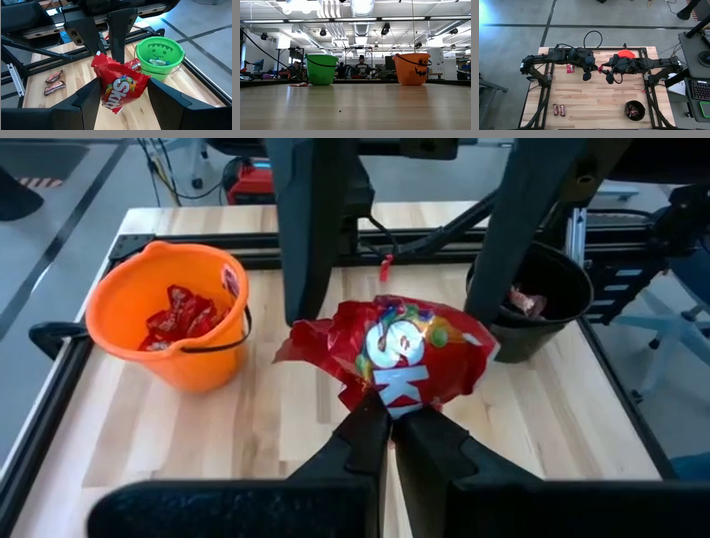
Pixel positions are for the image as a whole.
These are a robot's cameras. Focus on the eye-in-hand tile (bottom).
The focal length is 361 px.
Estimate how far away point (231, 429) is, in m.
0.441
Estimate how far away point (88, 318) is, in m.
0.367
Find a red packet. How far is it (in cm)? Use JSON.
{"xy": [402, 356], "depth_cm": 8.8}
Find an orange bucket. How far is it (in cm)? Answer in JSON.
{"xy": [168, 315], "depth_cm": 45.5}
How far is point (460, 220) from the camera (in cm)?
57.8
